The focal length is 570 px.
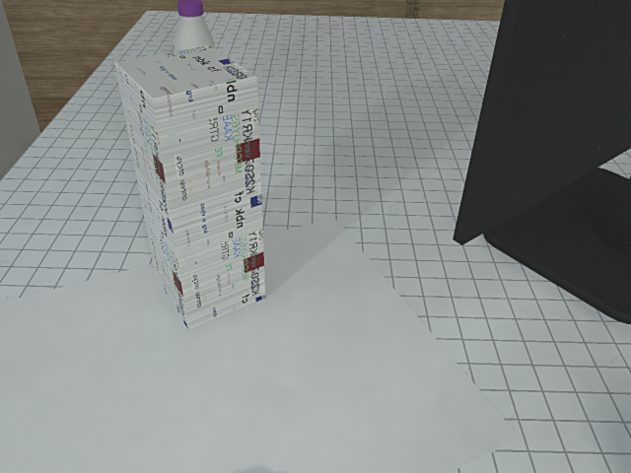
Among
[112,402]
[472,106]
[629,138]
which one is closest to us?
[112,402]

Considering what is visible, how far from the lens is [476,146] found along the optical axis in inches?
12.72

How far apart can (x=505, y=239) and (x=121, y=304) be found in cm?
35.7

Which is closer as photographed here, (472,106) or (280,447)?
(280,447)

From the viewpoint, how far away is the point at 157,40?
3.285 feet

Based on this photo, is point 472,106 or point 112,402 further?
point 472,106

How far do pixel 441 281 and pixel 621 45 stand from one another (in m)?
0.234

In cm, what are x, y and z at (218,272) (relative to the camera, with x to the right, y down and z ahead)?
(-7.5, 2.8, 43.8)

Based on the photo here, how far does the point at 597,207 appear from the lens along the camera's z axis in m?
0.595

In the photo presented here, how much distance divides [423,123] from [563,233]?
0.274 metres

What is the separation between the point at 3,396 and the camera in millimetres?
400

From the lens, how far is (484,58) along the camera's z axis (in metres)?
0.973

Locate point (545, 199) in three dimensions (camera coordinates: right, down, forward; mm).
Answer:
(246, -39, 605)

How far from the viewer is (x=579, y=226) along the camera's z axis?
56.7 centimetres

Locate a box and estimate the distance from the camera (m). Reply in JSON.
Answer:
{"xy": [198, 177], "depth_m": 0.382}

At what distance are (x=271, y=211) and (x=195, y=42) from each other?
0.246m

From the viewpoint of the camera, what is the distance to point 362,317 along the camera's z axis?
1.545 ft

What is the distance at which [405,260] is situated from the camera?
1.748ft
